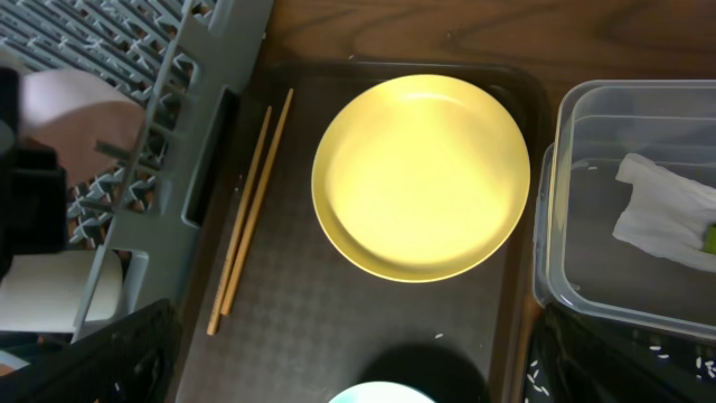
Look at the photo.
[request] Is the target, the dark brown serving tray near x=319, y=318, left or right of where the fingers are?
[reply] left
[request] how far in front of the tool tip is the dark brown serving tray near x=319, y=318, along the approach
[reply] 0.179 m
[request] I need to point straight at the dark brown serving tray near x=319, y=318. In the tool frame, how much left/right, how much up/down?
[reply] 0.033 m to the left and 0.160 m down
